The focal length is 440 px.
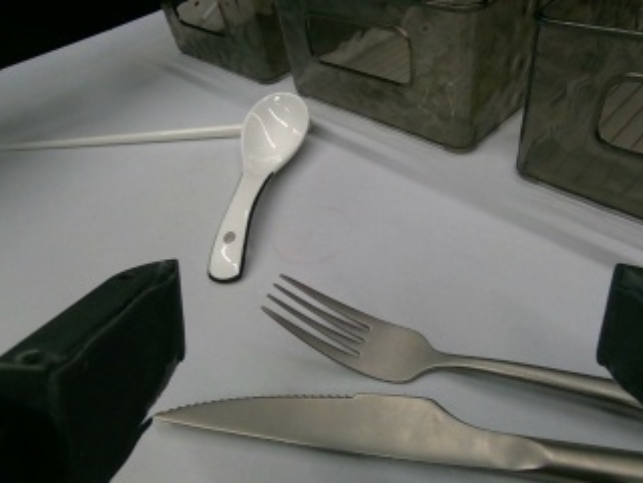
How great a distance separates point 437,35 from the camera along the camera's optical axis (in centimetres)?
20.3

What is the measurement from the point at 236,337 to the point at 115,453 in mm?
111

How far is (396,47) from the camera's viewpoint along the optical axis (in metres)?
0.32

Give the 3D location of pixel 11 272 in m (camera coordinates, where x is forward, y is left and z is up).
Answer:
(0.241, 0.166, -0.017)

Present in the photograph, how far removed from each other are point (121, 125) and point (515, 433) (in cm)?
33.3

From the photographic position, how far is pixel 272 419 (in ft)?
0.49

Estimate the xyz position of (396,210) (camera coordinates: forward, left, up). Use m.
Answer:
(0.212, -0.037, 0.015)

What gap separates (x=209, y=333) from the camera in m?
0.18

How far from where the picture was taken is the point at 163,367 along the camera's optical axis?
8.2cm

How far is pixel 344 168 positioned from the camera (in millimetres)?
245

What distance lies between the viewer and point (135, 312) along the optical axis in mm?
72

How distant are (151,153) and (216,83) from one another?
97mm

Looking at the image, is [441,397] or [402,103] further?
[402,103]

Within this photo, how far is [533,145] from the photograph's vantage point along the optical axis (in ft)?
0.65

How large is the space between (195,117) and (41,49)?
0.36 m

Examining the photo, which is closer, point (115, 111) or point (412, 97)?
point (412, 97)
